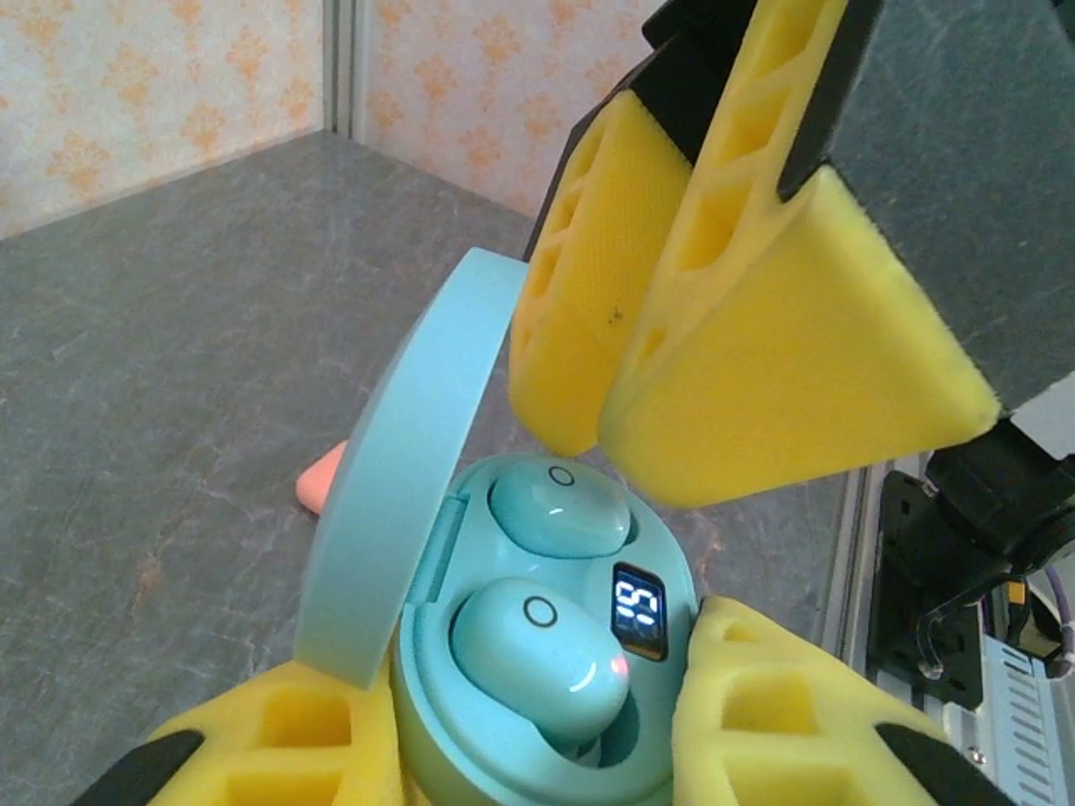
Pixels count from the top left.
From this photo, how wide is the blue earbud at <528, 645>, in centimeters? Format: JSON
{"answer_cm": 1.4}
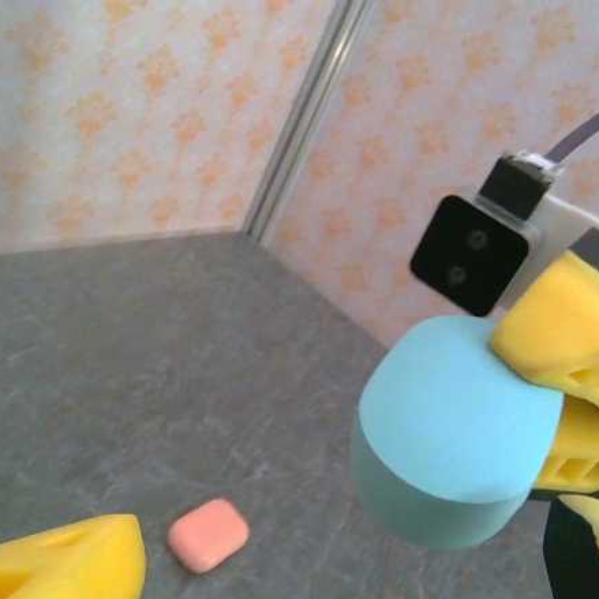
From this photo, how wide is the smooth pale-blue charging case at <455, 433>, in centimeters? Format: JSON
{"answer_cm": 4.1}
